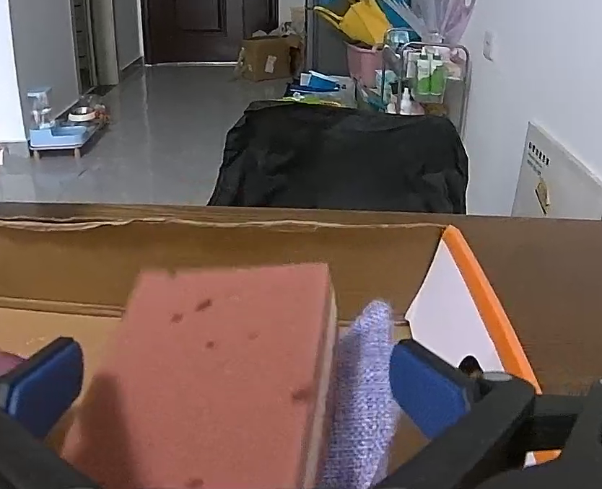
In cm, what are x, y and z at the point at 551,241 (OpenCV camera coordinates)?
(21.4, -0.1, 42.3)

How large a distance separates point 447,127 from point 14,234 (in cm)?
88.4

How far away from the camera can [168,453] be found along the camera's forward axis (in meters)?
0.116

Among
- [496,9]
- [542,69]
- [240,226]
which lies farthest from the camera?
[496,9]

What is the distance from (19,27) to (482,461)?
2811mm

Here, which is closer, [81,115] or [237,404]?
[237,404]

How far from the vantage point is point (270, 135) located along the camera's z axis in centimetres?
107.8

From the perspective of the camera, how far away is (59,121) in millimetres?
2668

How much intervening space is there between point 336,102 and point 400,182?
4.905 ft

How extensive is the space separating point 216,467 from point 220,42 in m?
4.588

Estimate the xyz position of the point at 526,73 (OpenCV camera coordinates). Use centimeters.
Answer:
(60.9, -44.2, 129.0)

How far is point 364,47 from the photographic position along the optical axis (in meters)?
2.369

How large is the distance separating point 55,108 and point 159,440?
3.128m

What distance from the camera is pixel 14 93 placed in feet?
7.605

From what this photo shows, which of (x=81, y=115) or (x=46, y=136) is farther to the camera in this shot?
(x=81, y=115)

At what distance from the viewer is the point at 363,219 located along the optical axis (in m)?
0.445

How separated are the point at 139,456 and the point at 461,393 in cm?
7.3

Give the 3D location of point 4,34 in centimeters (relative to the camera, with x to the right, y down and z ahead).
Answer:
(-140.3, -101.0, 215.4)

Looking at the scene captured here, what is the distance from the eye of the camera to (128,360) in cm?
13.9

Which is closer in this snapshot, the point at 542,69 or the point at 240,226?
the point at 240,226

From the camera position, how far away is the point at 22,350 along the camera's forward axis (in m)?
0.281

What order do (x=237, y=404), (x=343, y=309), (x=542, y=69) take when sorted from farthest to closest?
(x=542, y=69), (x=343, y=309), (x=237, y=404)

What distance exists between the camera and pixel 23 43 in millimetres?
2311
